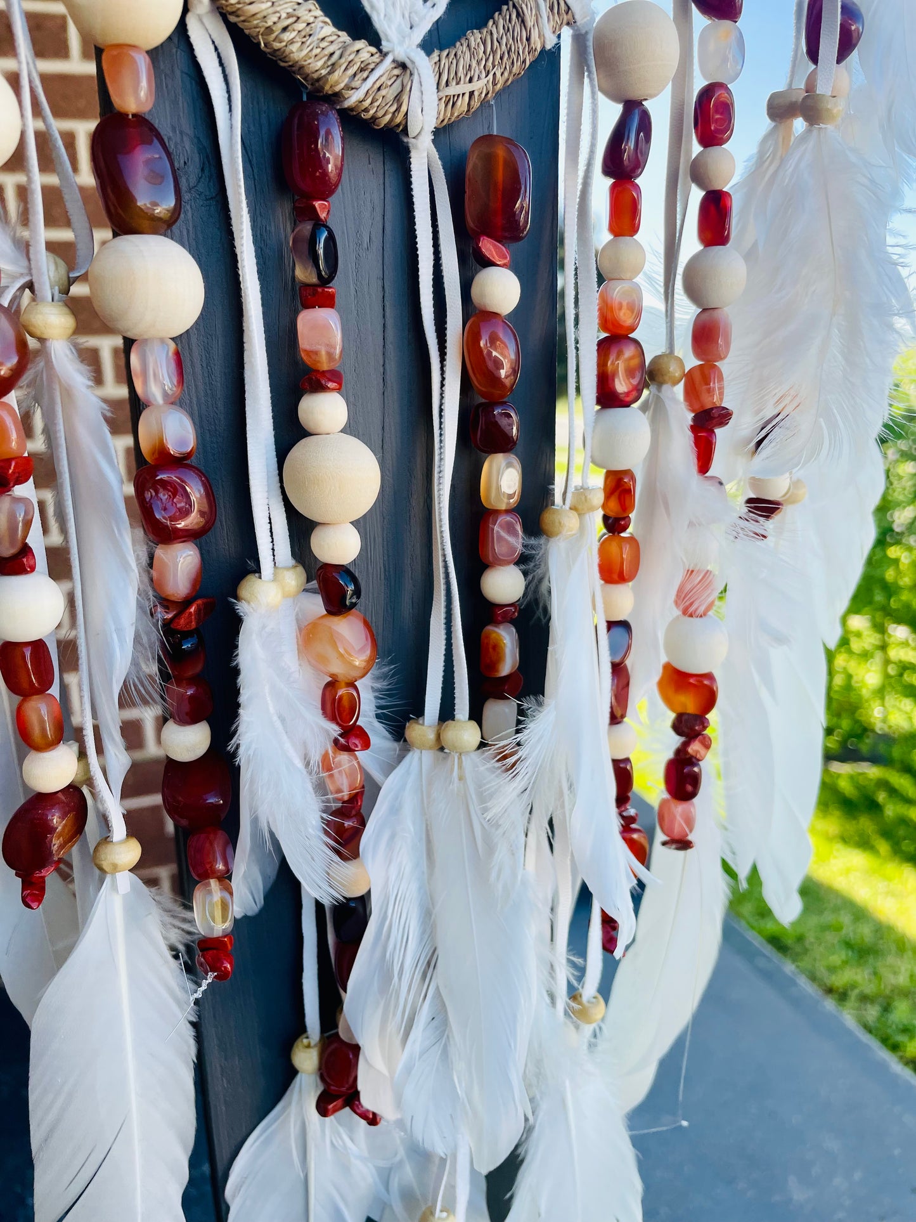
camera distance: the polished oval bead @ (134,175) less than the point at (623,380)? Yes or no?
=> Yes.
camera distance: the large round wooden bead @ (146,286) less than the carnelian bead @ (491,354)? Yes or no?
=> Yes.
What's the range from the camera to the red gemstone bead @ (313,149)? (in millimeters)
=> 197 millimeters.
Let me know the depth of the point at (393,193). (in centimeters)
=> 21.6 centimeters.
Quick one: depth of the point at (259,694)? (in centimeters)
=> 21.3 centimeters.
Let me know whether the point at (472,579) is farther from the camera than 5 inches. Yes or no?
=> Yes.
